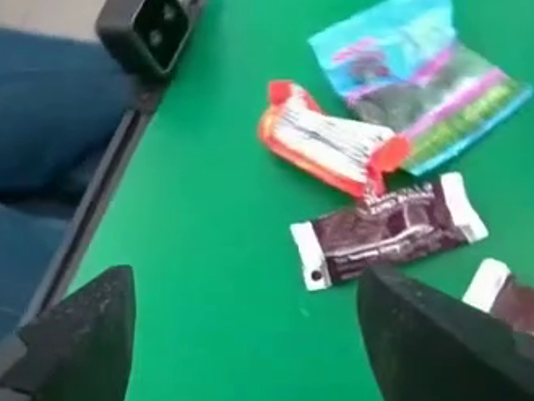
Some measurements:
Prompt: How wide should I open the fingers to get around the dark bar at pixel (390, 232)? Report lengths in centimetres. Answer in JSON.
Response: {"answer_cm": 3.1}

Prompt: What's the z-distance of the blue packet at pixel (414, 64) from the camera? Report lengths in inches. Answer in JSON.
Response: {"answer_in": 10.0}

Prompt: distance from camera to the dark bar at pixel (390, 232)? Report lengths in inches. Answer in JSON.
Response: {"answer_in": 8.9}

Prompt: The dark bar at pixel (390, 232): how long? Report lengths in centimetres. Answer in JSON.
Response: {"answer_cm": 7.5}

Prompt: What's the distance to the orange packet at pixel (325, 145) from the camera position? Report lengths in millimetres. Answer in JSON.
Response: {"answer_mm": 244}

